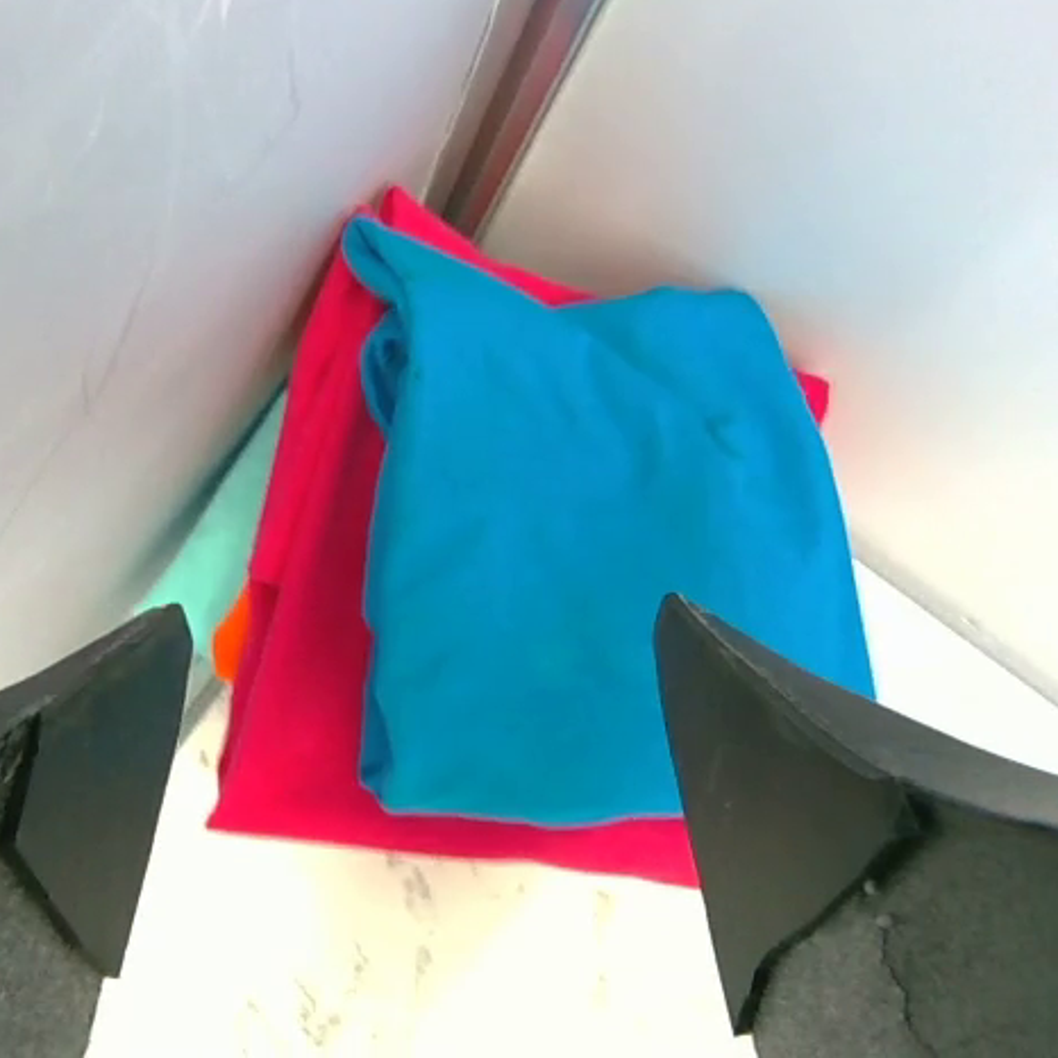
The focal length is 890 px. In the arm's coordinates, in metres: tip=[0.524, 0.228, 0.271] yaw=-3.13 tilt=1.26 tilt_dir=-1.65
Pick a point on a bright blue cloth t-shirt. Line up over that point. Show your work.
Bright blue cloth t-shirt: pixel (600, 457)
Going straight down, the gripper lands at: (299, 748)
Error right in the image ≈ 0.095 m
Error up in the image ≈ 0.096 m
Image right, in the arm's axes = (cos(yaw), sin(yaw)) = (cos(-3.13), sin(-3.13)) = (-1.000, -0.012)
Image up, in the arm's axes = (-sin(yaw), cos(yaw)) = (0.012, -1.000)
Move = error right · image right + error up · image up = 0.095 · (-1.000, -0.012) + 0.096 · (0.012, -1.000) = (-0.094, -0.097) m
New position = tip + move = (0.524, 0.228) + (-0.094, -0.097) = (0.430, 0.131) m
Length of the move = √((-0.094)² + (-0.097)²) = 0.135 m
Lined up to begin with (within 0.02 m)? 0.135 ≥ 0.02, so no
